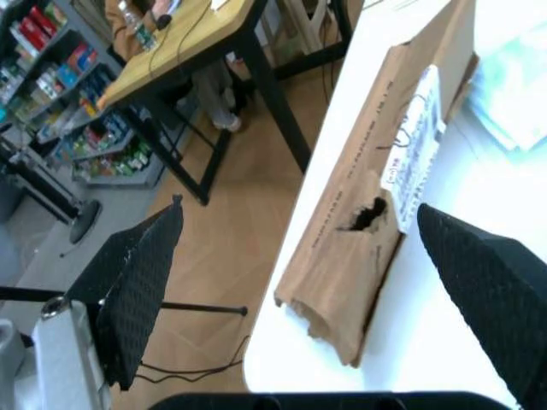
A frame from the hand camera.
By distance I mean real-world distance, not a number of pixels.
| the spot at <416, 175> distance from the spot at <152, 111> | 188.5 cm |
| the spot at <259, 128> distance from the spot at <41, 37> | 158.5 cm |
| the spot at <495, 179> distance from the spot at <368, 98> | 11.3 cm |
